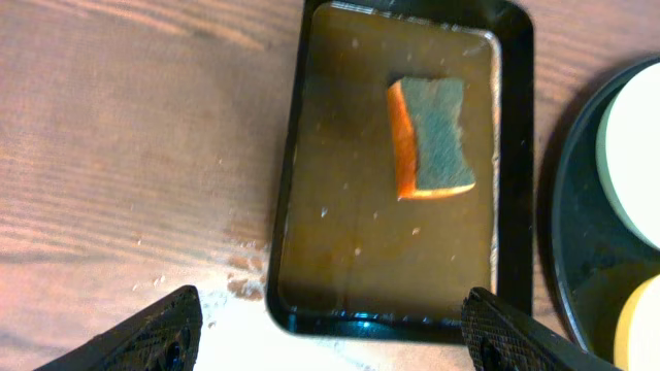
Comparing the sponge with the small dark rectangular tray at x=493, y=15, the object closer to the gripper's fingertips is the sponge.
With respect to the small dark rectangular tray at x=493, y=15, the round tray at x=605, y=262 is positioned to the right in the frame.
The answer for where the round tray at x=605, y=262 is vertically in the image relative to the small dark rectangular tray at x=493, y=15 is down.
